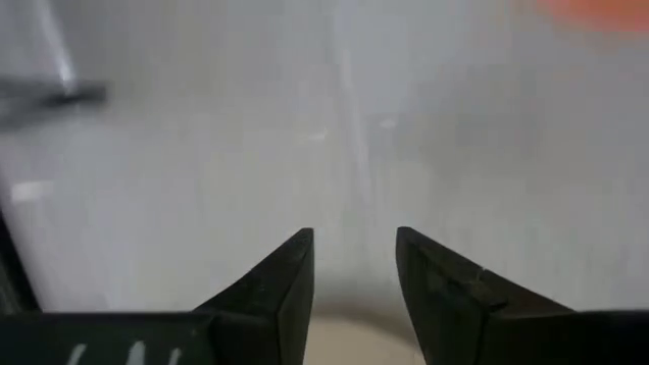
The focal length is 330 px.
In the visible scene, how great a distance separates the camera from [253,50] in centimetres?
23.6

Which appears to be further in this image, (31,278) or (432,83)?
(31,278)

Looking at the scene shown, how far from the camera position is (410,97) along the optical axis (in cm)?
21.3

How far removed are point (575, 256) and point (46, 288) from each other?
0.500m

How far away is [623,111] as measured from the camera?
0.596 ft

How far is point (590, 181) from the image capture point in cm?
19.4

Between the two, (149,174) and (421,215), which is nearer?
(421,215)

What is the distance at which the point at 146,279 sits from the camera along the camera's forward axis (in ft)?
1.044

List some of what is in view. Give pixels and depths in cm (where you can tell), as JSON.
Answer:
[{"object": "beige plate", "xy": [345, 344], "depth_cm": 26.9}, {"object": "orange plate", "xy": [600, 9]}]

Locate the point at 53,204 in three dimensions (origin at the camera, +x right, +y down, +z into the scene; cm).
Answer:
(-27.4, 2.2, 33.3)

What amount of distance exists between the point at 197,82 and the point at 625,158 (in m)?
0.286

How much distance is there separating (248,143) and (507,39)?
0.605ft

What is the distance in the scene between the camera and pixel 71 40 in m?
0.281

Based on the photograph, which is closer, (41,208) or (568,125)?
(568,125)

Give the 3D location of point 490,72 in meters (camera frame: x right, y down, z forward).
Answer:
(0.099, -0.066, 0.197)

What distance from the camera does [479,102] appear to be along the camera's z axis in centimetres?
20.2

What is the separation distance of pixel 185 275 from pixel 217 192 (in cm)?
9.3

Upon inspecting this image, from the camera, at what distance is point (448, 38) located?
19.9cm
